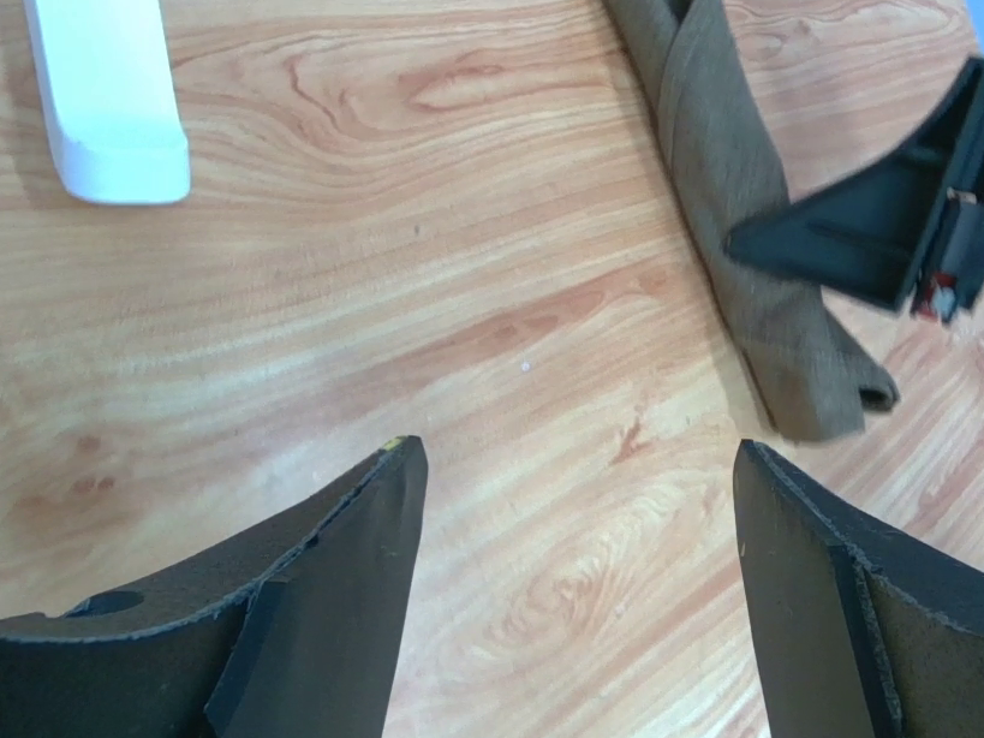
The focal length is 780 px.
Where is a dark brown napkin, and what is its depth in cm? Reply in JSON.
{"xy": [820, 380], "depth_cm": 36.8}
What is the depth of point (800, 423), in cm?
37.8
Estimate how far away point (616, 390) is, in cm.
32.8
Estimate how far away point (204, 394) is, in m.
0.23
